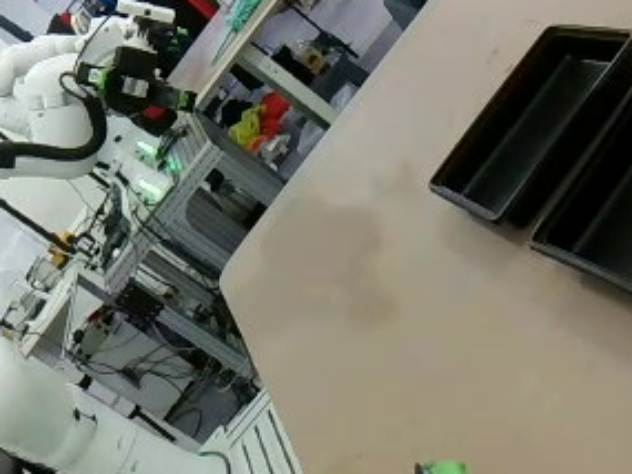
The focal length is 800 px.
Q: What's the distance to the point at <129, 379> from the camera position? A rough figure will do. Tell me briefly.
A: The camera is 3.3 m from the point at <129, 379>.
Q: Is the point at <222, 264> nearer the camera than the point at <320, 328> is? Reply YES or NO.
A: NO
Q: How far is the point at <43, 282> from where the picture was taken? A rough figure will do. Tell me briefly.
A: It's 2.7 m away.
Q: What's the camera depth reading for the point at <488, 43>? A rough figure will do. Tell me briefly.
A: About 0.9 m.
